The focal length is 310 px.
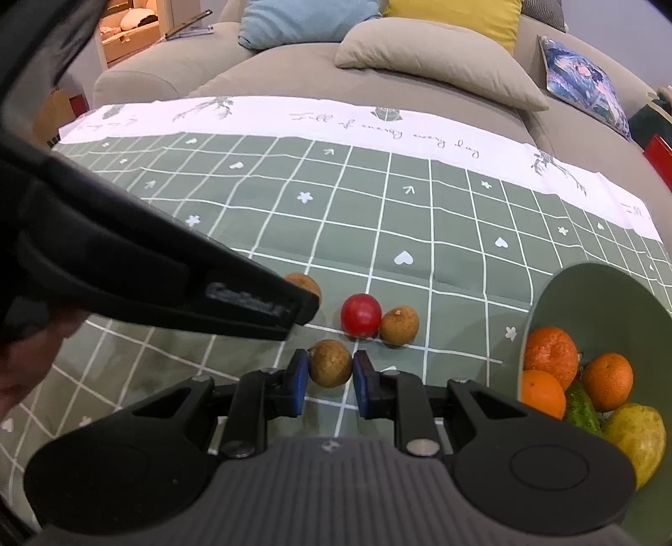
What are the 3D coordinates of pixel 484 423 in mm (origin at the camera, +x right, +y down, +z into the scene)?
(35, 32, 61)

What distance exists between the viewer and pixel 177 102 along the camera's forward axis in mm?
473

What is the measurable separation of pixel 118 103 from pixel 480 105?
2.618ft

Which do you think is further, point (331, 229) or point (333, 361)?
point (331, 229)

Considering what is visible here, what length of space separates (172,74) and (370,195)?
0.603 metres

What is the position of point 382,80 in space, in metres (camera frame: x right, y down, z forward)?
(0.099, -0.387, 0.508)

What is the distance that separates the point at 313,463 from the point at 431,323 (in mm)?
181

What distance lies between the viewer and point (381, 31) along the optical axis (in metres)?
0.521

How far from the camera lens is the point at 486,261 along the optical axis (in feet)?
0.819

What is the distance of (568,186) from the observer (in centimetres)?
34.9

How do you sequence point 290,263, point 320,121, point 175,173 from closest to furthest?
1. point 290,263
2. point 175,173
3. point 320,121

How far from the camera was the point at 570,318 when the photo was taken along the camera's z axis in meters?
0.172

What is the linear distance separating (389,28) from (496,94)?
0.287 metres

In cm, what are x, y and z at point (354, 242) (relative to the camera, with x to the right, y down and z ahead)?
(1.9, -3.2, 25.6)

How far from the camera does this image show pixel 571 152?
438mm

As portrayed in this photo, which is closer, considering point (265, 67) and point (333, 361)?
point (333, 361)

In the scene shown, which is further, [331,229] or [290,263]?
[331,229]

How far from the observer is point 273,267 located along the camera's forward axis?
0.785ft

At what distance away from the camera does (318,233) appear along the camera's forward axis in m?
0.261

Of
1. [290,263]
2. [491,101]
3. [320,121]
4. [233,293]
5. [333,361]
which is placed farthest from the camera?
[491,101]

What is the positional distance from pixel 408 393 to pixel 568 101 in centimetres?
100.4

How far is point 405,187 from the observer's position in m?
0.310

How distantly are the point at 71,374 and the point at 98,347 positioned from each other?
0.034m
